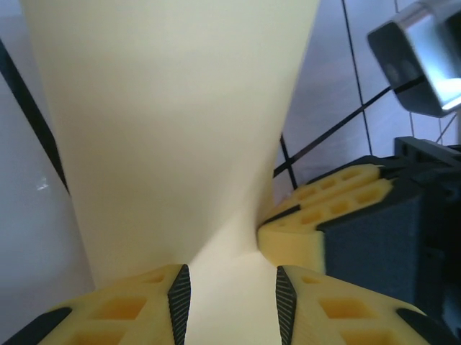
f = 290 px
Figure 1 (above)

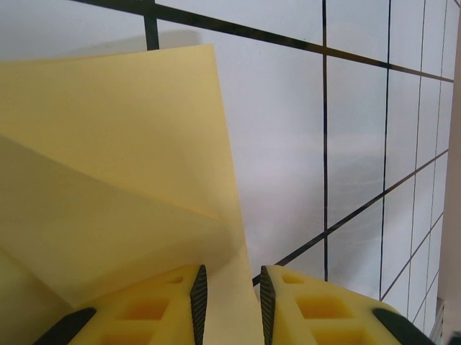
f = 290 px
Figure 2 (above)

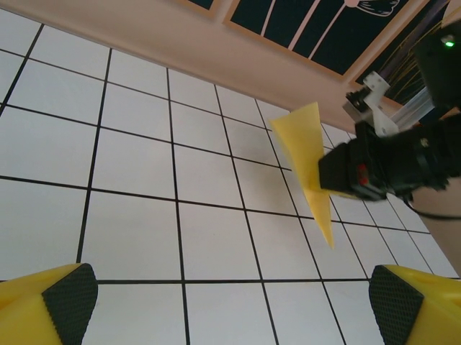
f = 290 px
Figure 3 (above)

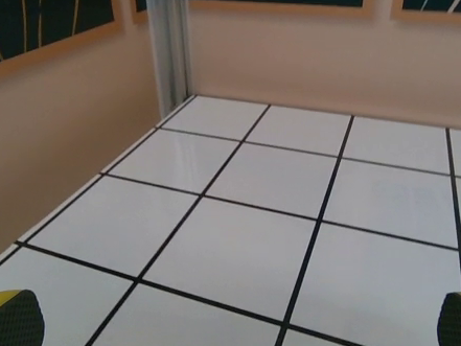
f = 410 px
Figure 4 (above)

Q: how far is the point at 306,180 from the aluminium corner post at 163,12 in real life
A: About 29.2cm.
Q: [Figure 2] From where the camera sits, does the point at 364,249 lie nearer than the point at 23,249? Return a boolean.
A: False
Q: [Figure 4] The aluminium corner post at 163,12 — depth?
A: About 50.7cm.
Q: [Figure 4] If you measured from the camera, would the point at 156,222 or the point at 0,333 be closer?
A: The point at 0,333.
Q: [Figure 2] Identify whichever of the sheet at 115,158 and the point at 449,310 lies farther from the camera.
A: The point at 449,310.
